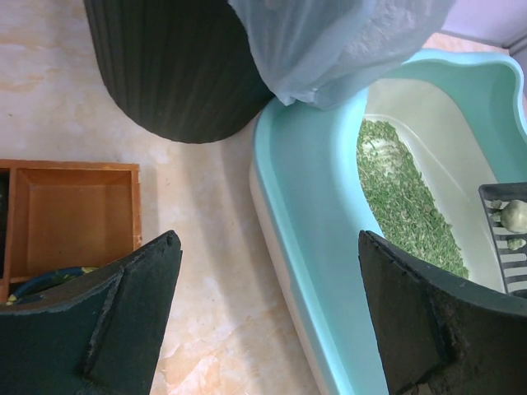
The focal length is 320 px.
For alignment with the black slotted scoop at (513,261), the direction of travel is right.
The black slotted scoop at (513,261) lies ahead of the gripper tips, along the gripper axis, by 4.3 centimetres.
